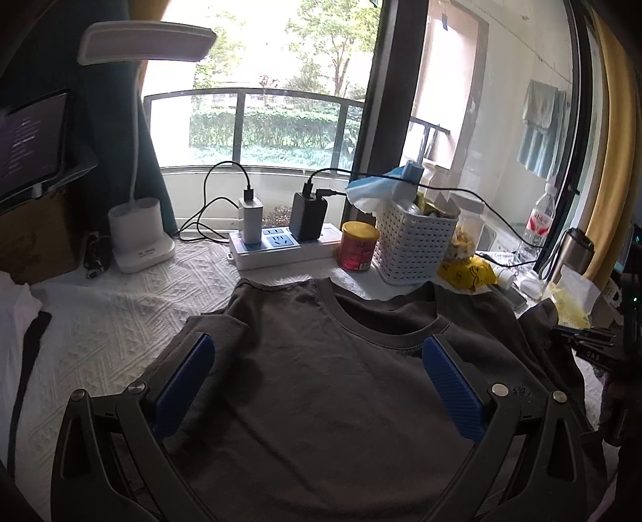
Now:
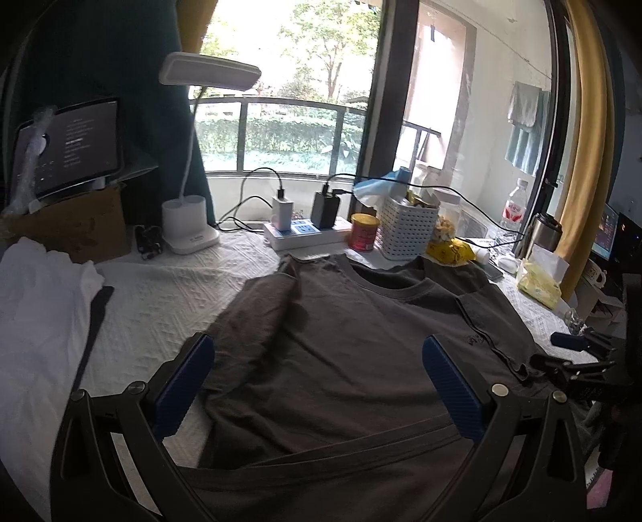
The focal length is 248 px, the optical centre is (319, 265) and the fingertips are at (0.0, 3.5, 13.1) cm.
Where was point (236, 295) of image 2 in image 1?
[173, 338]
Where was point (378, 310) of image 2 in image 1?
[366, 369]
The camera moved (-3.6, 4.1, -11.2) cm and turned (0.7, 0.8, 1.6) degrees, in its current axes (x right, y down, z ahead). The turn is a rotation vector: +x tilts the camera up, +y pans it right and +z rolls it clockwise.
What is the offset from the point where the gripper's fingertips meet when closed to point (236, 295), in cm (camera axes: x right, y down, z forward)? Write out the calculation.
In image 1: (173, 338)
Lens distortion: too large to triangulate
Estimated depth ≈ 31.6 cm
Right of the camera ≈ -11.1 cm
Down from the camera ≈ 3.9 cm
Offset = (right, down, depth) - fingertips = (-11.1, 3.9, 31.6) - (0.0, 3.5, 13.1) = (-11.1, 0.4, 18.5) cm
Is that point where the fingertips would close? no
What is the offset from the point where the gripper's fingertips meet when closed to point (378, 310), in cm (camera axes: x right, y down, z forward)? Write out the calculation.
In image 1: (366, 369)
Lens distortion: too large to triangulate
Estimated depth ≈ 33.2 cm
Right of the camera ≈ 8.2 cm
Down from the camera ≈ 6.1 cm
Offset = (right, down, depth) - fingertips = (8.2, 6.1, 33.2) - (0.0, 3.5, 13.1) = (8.2, 2.6, 20.1) cm
Is that point where the fingertips would close? no
